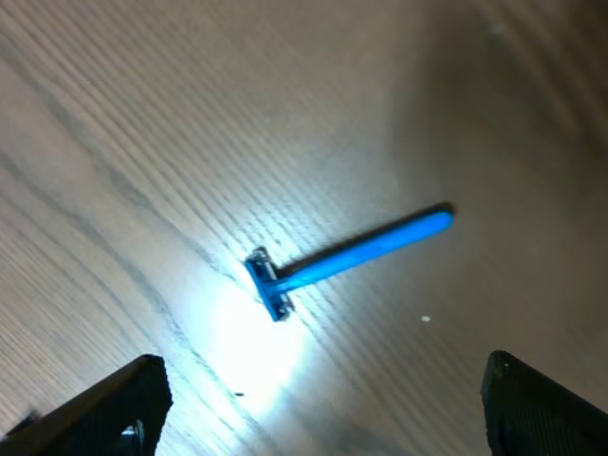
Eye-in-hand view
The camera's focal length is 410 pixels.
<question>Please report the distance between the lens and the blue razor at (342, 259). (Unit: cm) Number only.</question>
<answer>23</answer>
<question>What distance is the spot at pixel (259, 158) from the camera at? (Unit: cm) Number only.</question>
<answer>23</answer>
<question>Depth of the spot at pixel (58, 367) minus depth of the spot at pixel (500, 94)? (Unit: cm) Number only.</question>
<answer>9</answer>
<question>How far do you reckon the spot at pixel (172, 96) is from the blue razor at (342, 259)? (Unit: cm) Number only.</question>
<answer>13</answer>
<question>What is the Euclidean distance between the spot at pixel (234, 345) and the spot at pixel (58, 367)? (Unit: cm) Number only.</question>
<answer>14</answer>
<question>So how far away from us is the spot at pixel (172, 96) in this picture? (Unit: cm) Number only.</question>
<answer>23</answer>
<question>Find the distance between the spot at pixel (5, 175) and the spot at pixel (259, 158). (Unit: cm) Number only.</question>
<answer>17</answer>
